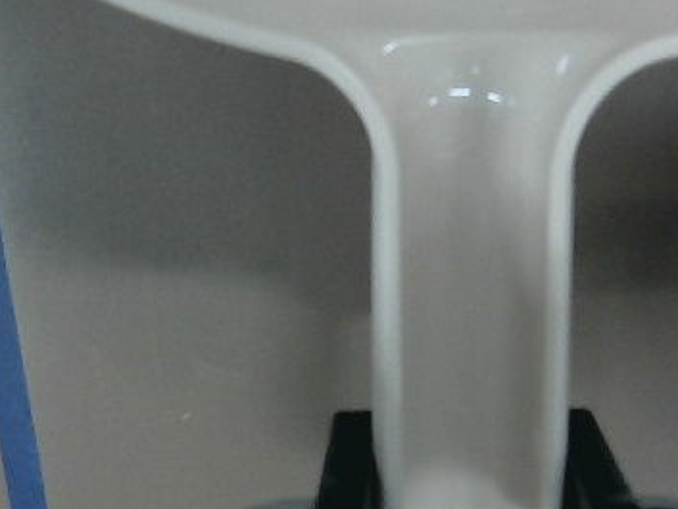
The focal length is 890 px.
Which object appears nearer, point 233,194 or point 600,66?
point 600,66

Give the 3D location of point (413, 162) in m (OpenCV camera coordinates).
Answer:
(0.013, -0.016, 0.152)

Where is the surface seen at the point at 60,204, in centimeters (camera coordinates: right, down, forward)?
(-6.4, -1.2, 21.1)

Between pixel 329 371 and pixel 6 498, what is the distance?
3.51 inches

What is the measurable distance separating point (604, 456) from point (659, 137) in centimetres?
9.1

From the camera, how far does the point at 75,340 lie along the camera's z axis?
0.218 m

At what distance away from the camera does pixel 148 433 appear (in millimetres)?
221

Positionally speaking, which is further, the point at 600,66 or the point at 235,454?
the point at 235,454

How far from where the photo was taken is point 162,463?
222mm

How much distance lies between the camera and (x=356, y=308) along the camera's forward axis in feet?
0.688

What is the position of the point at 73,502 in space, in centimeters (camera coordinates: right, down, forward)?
(-6.6, 6.2, 22.7)

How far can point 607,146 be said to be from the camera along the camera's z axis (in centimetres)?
19.7

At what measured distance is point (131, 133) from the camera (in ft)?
0.675

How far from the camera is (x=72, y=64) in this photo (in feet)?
0.668

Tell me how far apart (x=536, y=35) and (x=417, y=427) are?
7.0cm

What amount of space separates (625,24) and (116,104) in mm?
113

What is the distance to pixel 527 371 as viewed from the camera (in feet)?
0.502

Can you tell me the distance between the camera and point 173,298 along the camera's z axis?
21.3cm

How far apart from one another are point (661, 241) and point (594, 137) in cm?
2.9

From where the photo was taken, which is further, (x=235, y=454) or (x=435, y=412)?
(x=235, y=454)
